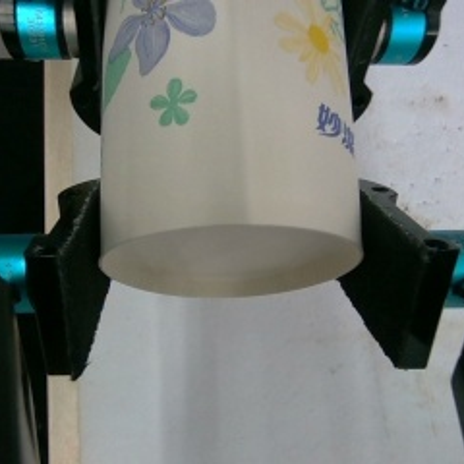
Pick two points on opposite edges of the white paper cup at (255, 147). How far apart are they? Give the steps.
Actual size ≈ 4.9 cm
Endpoints: (103, 147), (352, 147)
Size in the image = 352 - 103 = 249 px
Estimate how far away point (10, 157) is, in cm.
35.9
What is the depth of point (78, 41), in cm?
10.8
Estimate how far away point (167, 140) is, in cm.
7.3
